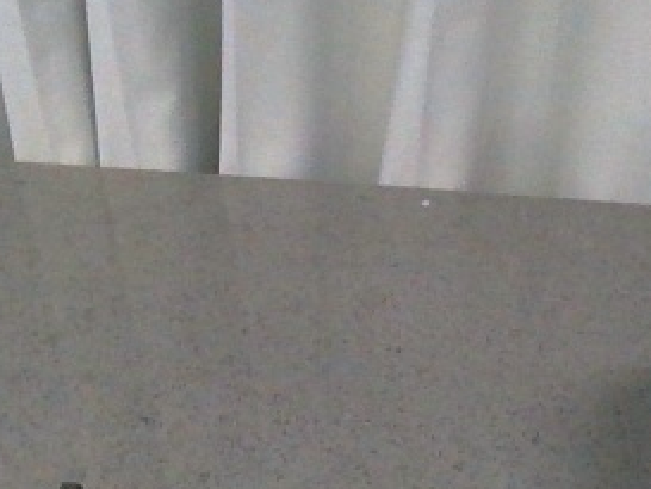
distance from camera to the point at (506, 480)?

About 17.8 inches.

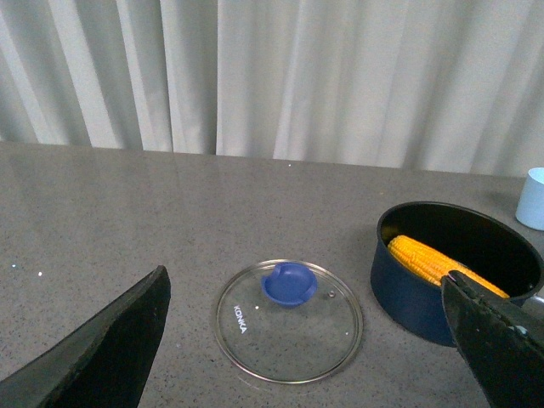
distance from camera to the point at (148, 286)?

About 3.4 inches.

